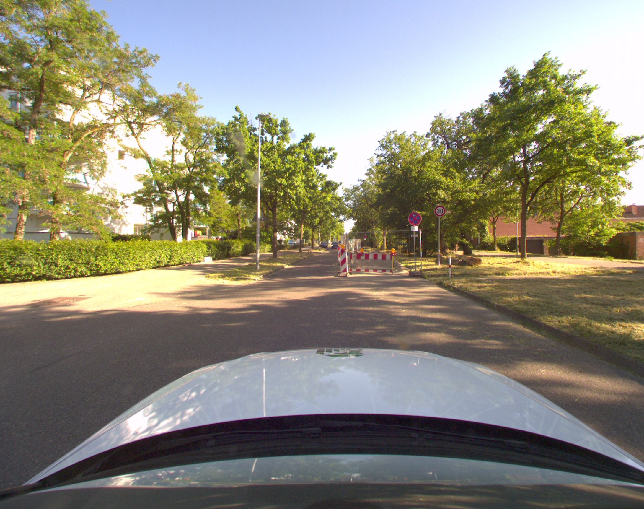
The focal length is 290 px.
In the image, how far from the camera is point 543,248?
3443 centimetres

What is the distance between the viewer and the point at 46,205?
1594 cm

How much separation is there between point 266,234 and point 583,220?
1330 inches

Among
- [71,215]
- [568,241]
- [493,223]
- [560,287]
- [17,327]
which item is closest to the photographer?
[17,327]

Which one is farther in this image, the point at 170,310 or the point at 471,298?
the point at 471,298

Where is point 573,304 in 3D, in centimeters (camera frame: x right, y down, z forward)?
(507, 99, 559)

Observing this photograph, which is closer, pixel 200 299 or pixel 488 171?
pixel 200 299

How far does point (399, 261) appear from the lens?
19.5 m

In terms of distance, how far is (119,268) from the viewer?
44.9 ft

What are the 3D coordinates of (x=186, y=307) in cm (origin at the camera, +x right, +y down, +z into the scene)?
(-343, 131, 755)

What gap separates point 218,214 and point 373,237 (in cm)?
3244

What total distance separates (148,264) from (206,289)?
6998 mm

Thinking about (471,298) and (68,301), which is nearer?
(471,298)

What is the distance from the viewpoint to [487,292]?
7.49 meters

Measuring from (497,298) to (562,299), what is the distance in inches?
51.2

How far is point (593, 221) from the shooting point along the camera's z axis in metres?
22.4

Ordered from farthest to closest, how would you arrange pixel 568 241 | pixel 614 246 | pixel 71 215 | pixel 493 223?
pixel 493 223 > pixel 568 241 > pixel 614 246 > pixel 71 215

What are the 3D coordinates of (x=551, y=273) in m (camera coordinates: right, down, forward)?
(9.84, 0.79, 11.85)

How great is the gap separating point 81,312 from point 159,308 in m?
1.88

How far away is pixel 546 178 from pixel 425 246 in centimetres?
1163

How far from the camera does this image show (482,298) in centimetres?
715

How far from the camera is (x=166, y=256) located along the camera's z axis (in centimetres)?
1677

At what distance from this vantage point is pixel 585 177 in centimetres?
1629
